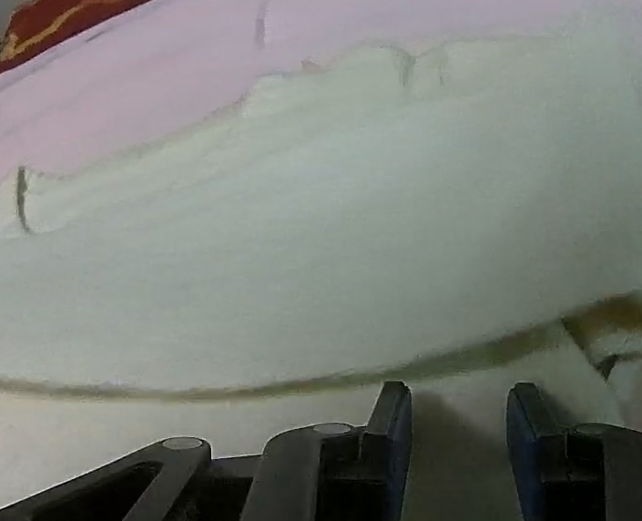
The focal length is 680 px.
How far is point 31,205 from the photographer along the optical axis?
0.324 meters

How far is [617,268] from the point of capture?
164 mm

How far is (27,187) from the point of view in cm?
34.0

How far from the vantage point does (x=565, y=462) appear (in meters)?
0.088

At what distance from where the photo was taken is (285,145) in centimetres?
26.1

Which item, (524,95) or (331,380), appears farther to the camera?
(524,95)

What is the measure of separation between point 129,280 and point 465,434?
141 millimetres

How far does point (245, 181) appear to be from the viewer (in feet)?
0.835

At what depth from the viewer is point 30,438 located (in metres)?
0.205

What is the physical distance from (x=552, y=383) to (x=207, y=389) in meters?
0.097

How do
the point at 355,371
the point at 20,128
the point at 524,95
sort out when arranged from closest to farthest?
1. the point at 355,371
2. the point at 524,95
3. the point at 20,128

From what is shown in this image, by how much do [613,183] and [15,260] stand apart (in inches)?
9.85

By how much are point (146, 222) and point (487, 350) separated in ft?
0.502

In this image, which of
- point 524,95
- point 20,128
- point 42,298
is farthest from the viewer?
point 20,128

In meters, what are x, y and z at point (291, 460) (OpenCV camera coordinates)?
(-0.005, 0.027, 0.089)

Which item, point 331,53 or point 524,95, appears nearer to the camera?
point 524,95

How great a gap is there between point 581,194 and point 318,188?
90mm

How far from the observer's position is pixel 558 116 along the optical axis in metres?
0.215

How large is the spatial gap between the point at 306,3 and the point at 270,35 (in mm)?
33

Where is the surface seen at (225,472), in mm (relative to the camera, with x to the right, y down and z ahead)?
(-14, 29, 91)

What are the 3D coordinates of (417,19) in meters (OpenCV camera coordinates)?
(0.043, -0.115, 0.305)

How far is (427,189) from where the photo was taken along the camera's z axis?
21.2cm

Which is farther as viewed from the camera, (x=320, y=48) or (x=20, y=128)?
(x=20, y=128)
